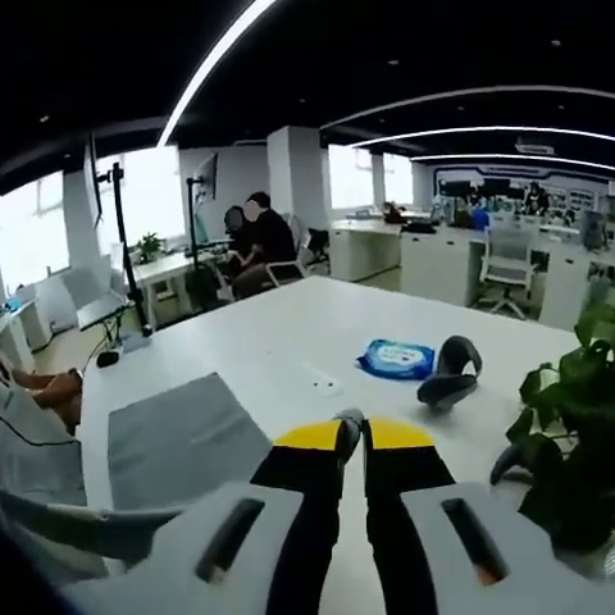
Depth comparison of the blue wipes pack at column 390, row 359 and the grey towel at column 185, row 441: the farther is the blue wipes pack.
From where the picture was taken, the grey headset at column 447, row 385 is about 42.5cm away.
